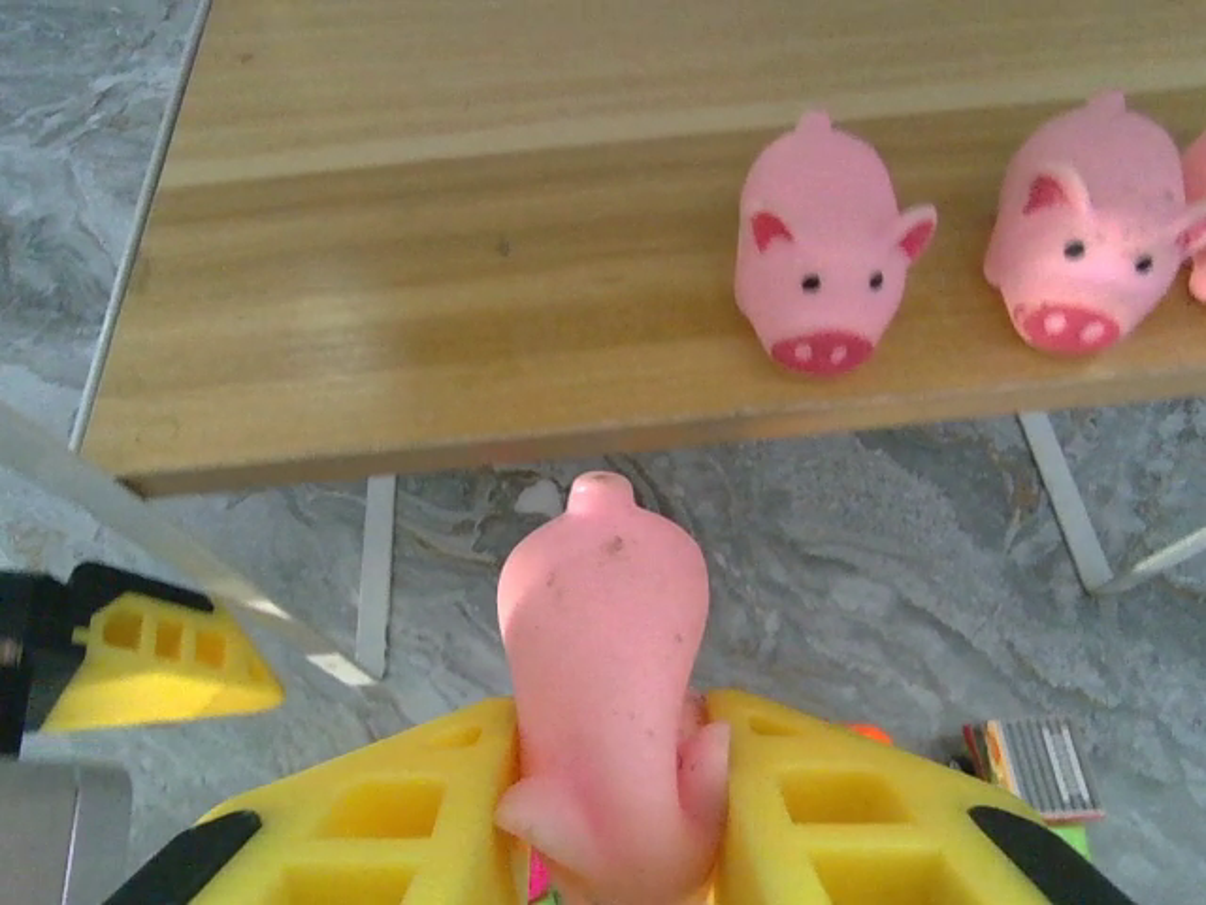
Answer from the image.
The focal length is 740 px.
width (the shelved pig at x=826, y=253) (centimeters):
3.3
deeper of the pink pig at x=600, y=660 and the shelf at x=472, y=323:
shelf
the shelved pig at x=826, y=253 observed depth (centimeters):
12.5
